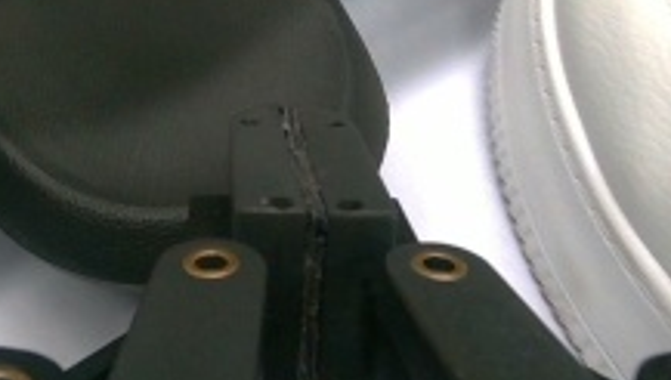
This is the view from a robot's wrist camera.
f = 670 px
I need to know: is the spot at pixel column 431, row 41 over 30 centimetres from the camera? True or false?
false
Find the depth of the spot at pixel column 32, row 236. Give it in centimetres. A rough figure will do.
10
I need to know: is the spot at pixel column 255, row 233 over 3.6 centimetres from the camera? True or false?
true
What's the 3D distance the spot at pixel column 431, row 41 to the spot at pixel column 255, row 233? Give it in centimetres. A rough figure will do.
13
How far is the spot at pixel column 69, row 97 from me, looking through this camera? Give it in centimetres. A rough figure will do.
12
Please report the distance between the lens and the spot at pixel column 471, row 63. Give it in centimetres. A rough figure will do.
20
